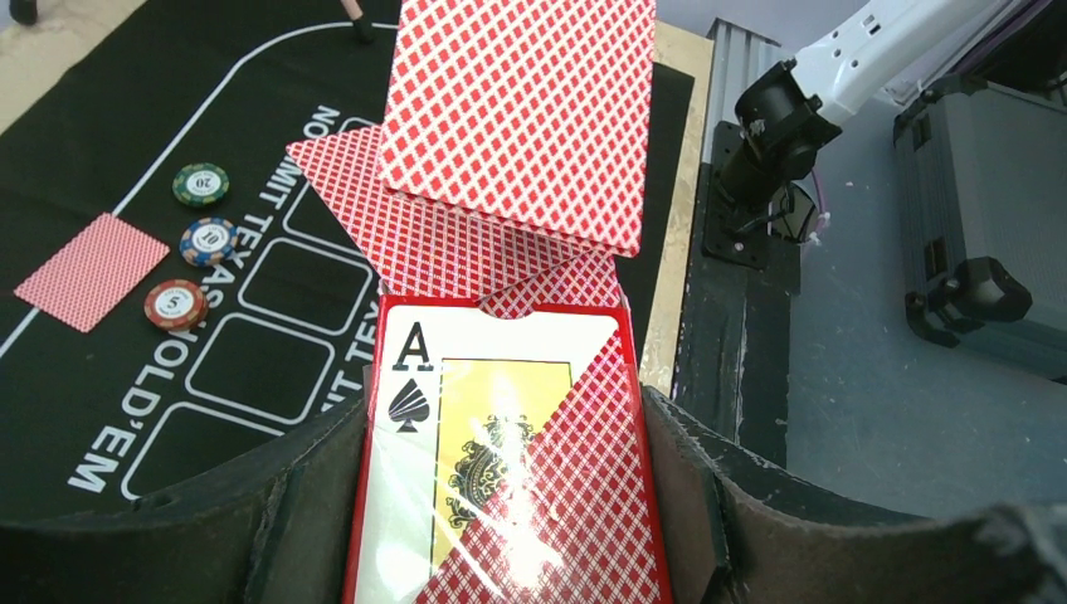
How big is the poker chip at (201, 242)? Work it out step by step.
True size ≈ 4.2 cm
Edges: (180, 242), (235, 242)
Size in pixels = 235 − 180 = 55 px
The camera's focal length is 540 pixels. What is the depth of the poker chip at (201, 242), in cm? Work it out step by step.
Distance from the camera = focal length × true size ÷ size in pixels = 540 × 4.2 ÷ 55 = 41.2 cm
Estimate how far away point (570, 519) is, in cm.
11.2
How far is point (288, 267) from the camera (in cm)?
46.6
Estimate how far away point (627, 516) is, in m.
0.11
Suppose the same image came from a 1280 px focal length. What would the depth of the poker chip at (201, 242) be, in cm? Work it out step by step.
Distance from the camera = focal length × true size ÷ size in pixels = 1280 × 4.2 ÷ 55 = 97.7 cm
